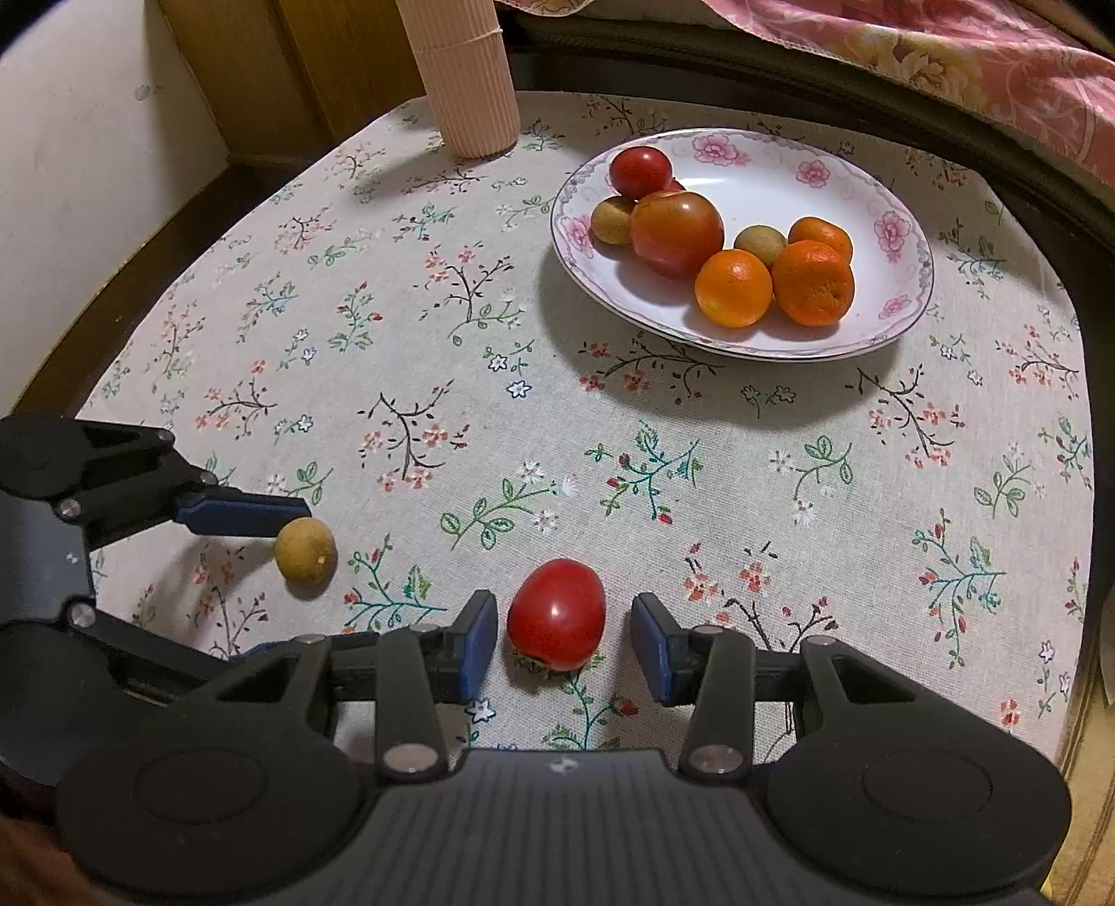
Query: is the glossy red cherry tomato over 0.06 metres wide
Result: No.
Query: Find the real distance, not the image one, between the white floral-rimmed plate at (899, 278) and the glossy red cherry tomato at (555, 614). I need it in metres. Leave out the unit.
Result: 0.211
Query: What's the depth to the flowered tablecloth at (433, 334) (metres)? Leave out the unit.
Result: 0.240
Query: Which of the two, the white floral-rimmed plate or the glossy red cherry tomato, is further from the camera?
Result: white floral-rimmed plate
